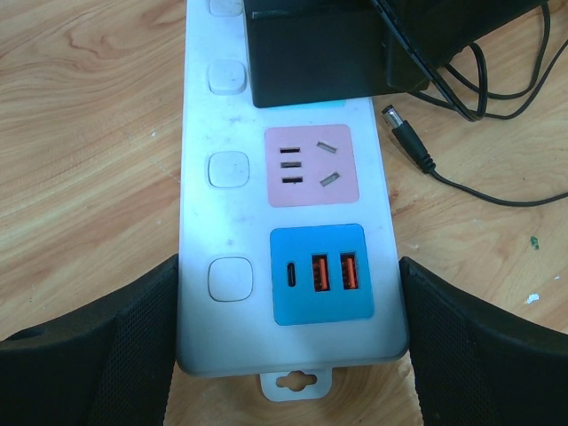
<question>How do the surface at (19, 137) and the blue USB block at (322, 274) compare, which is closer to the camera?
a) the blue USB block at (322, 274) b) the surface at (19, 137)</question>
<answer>a) the blue USB block at (322, 274)</answer>
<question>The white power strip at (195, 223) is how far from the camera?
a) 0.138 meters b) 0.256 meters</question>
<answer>a) 0.138 meters</answer>
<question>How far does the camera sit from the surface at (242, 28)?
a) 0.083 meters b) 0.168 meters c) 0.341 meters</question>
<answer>b) 0.168 meters</answer>
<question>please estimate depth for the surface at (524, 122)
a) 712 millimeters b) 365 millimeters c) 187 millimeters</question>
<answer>c) 187 millimeters</answer>
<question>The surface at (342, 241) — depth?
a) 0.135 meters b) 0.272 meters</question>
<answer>a) 0.135 meters</answer>
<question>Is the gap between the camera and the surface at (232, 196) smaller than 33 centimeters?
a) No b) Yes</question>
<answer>b) Yes</answer>
